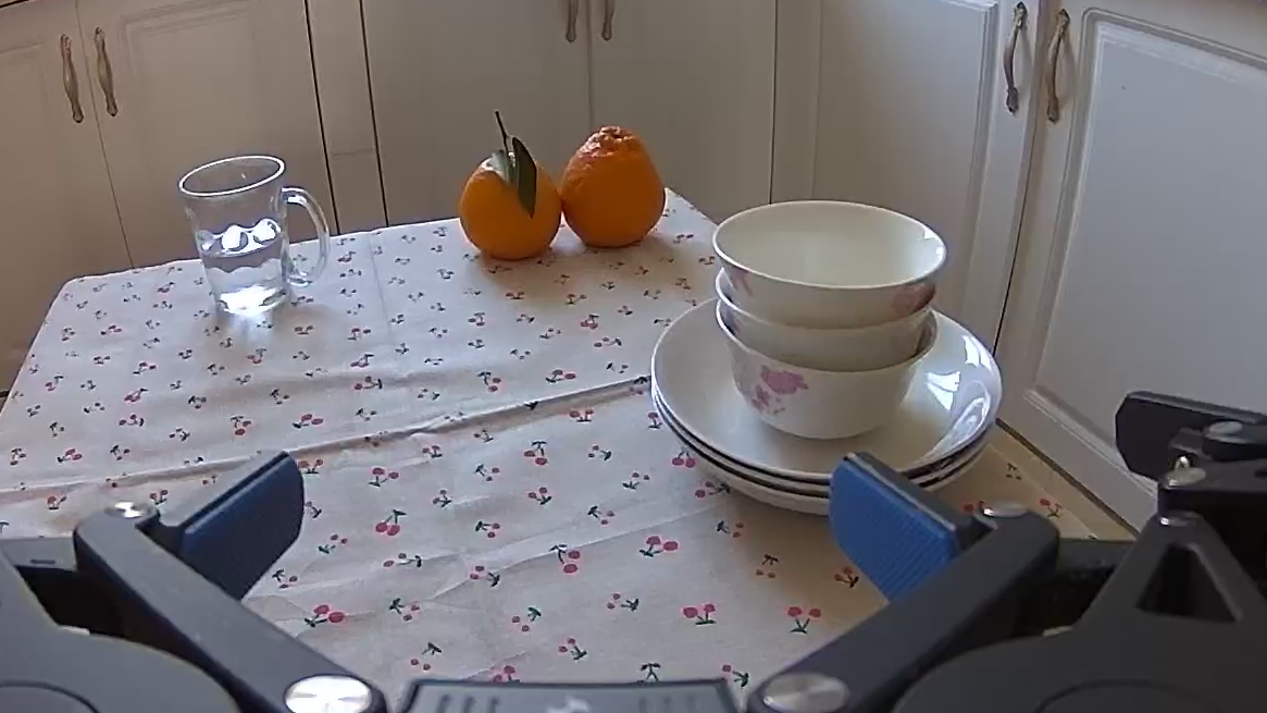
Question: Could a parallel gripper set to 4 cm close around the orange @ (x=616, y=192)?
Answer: No.

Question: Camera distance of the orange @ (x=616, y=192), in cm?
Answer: 61.2 cm.

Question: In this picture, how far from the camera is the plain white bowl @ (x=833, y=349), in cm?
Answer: 33.4 cm.

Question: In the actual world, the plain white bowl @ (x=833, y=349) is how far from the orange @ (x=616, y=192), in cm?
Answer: 30.4 cm.

